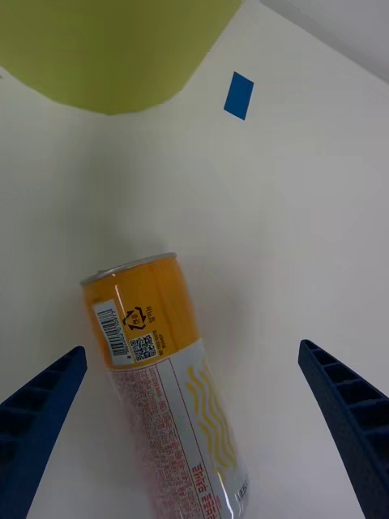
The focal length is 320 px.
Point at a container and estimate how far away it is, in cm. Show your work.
Pixel: (162, 373)
Edges: (125, 409), (213, 382)
Size in pixels = √((213 - 125)² + (409 - 382)²) = 92 px
Actual size ≈ 4.4 cm
Depth = focal length · actual size / size in pixels = 320 · 4.4 / 92 = 15.3 cm
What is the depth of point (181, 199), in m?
0.22
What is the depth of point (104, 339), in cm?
15.4
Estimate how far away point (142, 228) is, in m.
0.20
